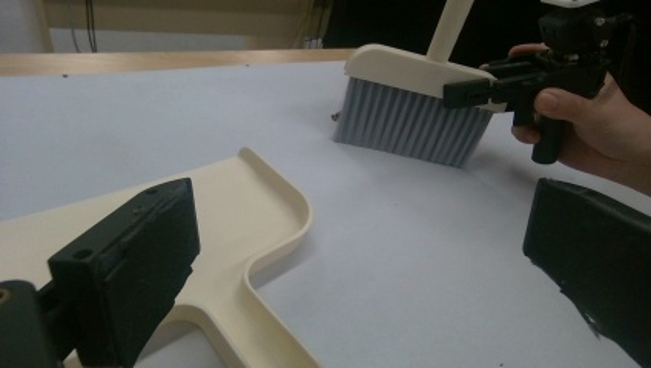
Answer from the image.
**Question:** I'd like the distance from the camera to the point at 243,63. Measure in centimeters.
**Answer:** 49.6 cm

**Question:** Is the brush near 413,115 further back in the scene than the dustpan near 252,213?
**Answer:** Yes

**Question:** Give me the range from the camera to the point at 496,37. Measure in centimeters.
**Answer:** 96.5 cm

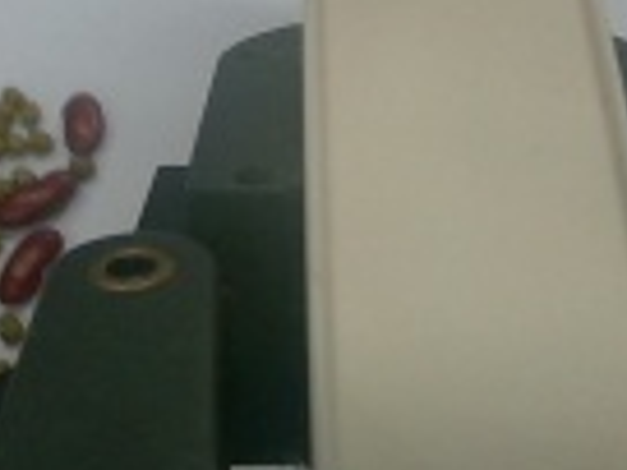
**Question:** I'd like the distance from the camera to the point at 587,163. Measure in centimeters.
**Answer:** 7.4 cm

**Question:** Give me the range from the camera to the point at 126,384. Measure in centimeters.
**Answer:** 6.4 cm

